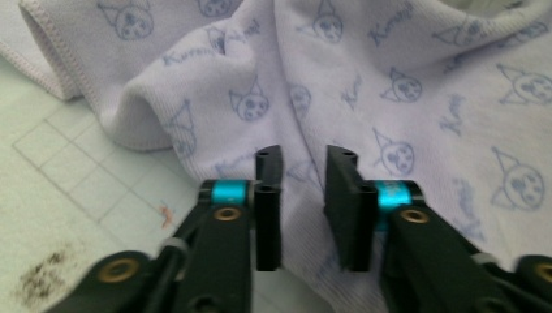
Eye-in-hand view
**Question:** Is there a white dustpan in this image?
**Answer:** nope

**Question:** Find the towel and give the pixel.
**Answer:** (x=402, y=98)

